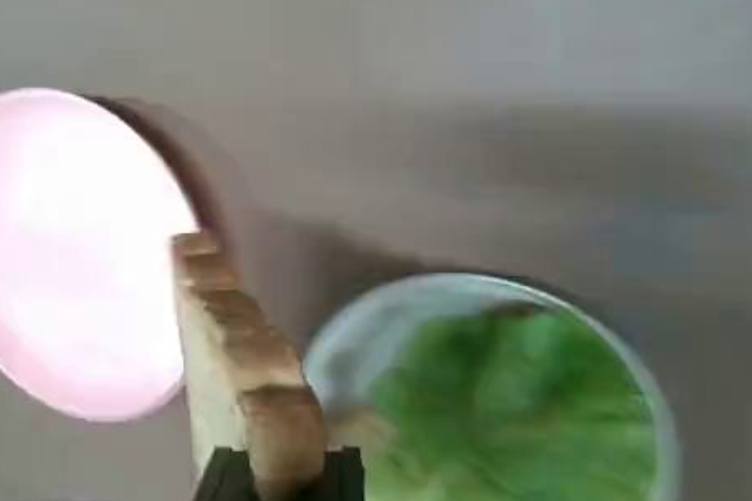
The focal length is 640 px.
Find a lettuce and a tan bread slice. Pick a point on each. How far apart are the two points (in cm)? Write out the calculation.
Lettuce: pixel (518, 417), depth: about 28.1 cm
Tan bread slice: pixel (280, 429), depth: about 12.5 cm
Offset across the image: about 9.8 cm
Depth offset = 28.1 - 12.5 = 15.6 cm
Straight-line distance = sqrt(offset across the image^2 + depth offset^2) = sqrt(9.8^2 + 15.6^2) = 18.4 cm
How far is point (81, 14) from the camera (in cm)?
35.5
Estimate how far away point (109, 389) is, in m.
0.401
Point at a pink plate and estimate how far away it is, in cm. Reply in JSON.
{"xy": [60, 210], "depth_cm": 39.3}
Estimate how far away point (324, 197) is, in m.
0.332
